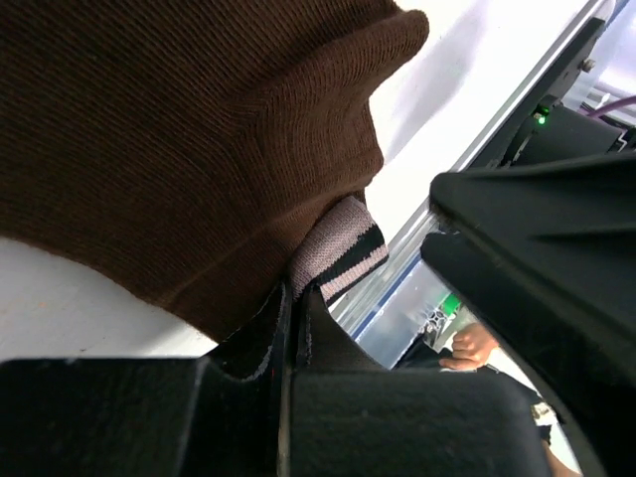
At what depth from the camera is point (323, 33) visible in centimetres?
8.5

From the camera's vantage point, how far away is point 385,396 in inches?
1.25

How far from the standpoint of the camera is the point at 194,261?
94 millimetres

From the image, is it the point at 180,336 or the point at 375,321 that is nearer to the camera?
the point at 180,336

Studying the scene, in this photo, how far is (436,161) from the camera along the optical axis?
22.6 cm

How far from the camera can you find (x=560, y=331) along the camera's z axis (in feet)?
0.464

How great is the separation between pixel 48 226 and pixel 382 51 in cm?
8.1

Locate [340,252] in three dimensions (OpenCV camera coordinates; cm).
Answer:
(0.9, 0.4, 14.2)

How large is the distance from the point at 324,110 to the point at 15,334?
86 millimetres

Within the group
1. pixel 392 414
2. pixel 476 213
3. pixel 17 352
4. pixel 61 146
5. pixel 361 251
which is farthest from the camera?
pixel 361 251

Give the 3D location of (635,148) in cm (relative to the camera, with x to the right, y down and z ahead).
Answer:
(22.6, -6.5, 27.2)

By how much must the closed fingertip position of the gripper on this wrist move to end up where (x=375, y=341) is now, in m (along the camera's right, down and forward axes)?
(0.067, 0.087, 0.257)

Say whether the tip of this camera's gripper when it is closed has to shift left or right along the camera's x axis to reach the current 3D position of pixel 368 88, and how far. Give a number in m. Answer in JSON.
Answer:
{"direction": "right", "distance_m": 0.020}

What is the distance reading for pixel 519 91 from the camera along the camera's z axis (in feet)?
0.893

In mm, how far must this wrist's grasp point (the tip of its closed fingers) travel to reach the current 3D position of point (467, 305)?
66

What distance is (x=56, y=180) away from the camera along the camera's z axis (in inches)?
2.50

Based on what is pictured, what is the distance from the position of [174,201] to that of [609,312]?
10.6 cm

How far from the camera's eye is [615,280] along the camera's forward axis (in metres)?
0.101

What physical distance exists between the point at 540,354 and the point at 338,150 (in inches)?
4.04

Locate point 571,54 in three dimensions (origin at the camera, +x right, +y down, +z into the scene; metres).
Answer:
(0.194, -0.142, 0.292)

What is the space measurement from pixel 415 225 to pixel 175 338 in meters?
0.185

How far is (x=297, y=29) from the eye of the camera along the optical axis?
8.0 centimetres

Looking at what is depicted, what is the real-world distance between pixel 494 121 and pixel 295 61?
0.760ft

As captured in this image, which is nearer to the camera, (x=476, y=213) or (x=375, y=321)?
(x=476, y=213)

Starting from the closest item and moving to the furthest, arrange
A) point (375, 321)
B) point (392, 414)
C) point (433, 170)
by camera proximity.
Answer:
point (392, 414), point (433, 170), point (375, 321)

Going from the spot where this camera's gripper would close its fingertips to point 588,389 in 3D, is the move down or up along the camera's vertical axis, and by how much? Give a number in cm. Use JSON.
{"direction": "down", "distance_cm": 3.3}
